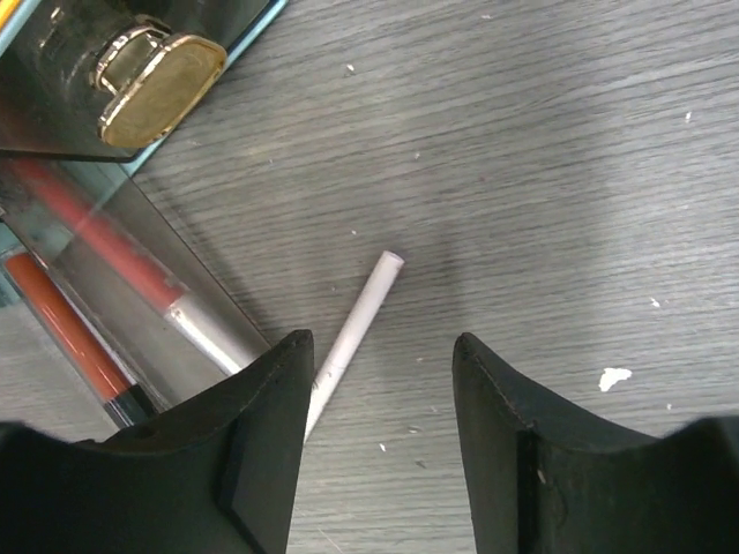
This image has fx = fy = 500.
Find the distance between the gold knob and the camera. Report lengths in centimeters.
12.2 cm
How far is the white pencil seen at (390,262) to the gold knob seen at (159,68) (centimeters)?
8.5 cm
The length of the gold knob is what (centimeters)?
3.4 cm
